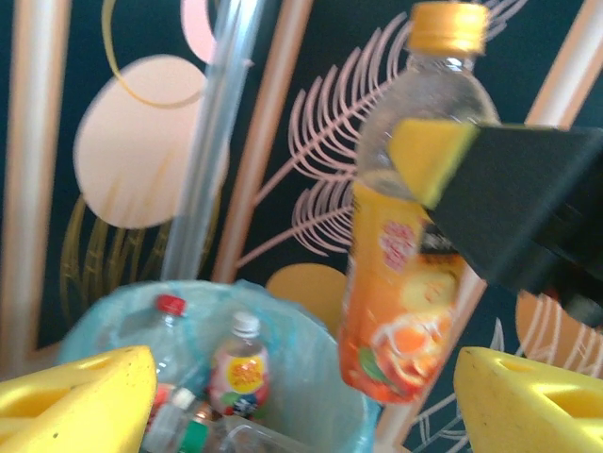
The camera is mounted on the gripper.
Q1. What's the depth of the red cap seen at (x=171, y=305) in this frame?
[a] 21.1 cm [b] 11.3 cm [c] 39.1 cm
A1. c

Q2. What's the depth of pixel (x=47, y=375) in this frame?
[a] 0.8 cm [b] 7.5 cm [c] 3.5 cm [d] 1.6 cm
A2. b

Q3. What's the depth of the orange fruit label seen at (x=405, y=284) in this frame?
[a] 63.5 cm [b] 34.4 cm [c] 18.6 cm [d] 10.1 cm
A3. c

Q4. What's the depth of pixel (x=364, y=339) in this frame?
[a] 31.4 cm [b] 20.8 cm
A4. b

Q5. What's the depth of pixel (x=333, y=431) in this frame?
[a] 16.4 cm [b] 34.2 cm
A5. b

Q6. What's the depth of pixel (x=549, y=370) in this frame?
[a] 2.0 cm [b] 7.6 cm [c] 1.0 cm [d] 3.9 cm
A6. b

